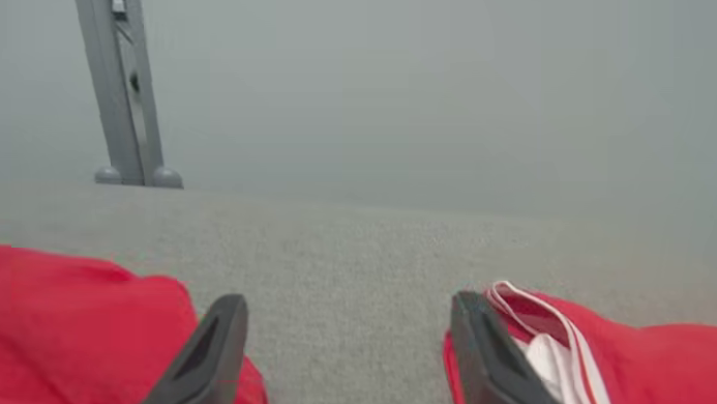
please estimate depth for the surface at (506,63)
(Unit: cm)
Somewhere near 62 cm.
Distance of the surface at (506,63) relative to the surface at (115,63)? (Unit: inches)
Around 19 in.
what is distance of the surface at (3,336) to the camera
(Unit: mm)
It's about 151 mm away.
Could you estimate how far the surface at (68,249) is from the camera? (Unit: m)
Around 0.29 m.
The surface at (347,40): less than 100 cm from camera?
yes
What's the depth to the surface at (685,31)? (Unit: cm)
It's 59 cm away.
